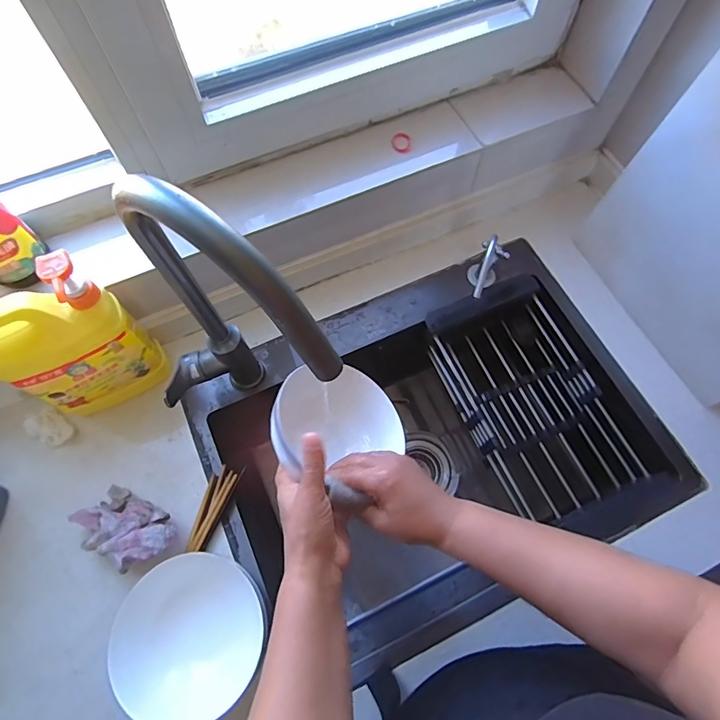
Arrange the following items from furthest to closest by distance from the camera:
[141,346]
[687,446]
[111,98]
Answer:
[687,446]
[141,346]
[111,98]

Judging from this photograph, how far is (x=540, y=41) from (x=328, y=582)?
0.757 meters

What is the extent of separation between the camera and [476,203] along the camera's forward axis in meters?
0.729

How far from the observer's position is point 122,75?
45.2 cm

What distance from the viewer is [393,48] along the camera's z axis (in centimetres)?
59.4

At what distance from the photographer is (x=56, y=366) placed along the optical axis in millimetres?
498

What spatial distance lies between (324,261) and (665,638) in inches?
23.61

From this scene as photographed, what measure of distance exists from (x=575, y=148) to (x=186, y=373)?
27.99 inches

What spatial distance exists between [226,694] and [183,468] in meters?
0.266

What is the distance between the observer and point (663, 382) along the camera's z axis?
65.5 centimetres

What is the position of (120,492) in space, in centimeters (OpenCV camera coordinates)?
(-30.0, 16.6, 56.7)

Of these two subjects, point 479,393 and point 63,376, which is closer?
point 63,376

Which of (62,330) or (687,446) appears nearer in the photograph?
(62,330)

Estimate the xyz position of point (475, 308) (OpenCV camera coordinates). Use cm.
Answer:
(17.6, -7.8, 68.9)

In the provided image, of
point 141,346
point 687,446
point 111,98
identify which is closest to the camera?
point 111,98

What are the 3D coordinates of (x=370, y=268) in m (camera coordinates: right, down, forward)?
(0.017, -0.148, 0.731)

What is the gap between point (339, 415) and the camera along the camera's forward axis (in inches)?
20.68

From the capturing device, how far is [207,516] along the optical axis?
0.559 metres

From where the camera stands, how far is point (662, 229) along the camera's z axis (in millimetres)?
618

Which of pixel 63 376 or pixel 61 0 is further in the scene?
pixel 63 376

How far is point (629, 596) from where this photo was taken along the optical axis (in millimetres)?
352

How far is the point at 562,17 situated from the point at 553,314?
1.355ft

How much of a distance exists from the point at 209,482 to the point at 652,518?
0.579m
